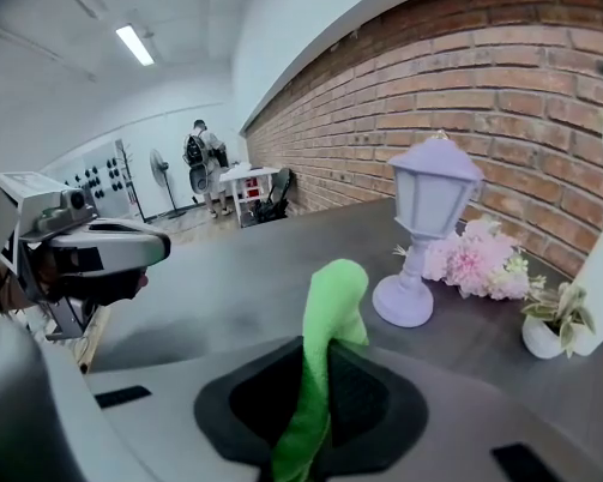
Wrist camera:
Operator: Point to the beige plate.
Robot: no beige plate visible
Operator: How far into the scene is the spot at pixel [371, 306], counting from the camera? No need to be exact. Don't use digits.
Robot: twenty centimetres
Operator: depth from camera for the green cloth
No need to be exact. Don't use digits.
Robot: eleven centimetres
